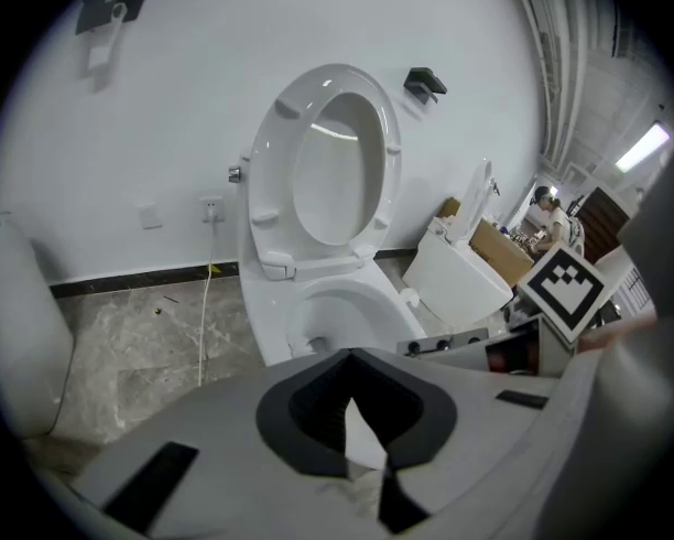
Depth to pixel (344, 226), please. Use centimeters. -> 39.9 cm
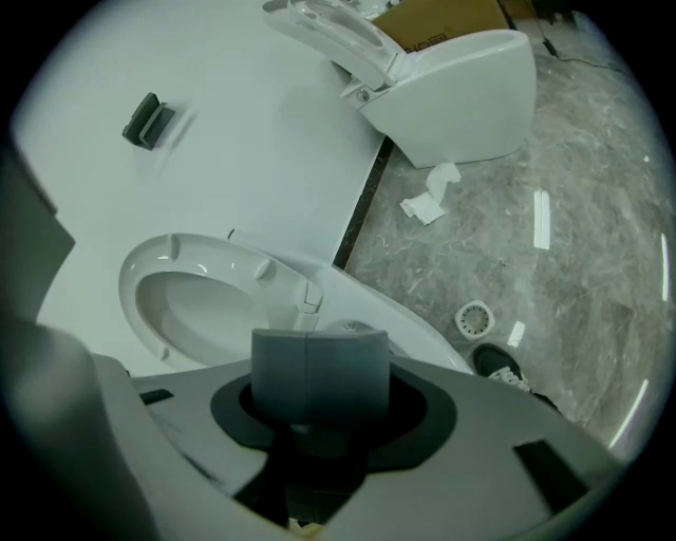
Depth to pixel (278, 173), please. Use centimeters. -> 57.5 cm
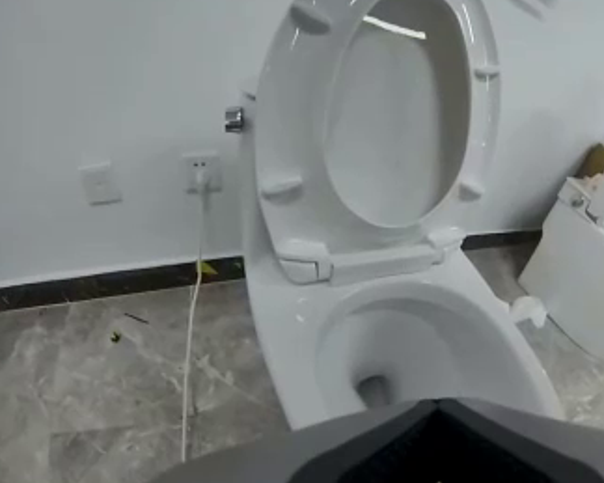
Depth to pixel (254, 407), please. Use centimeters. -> 62.4 cm
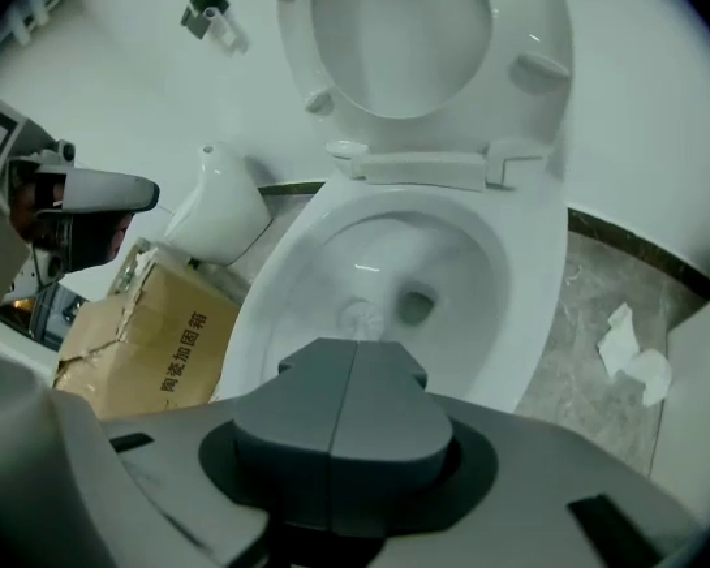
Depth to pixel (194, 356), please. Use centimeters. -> 61.6 cm
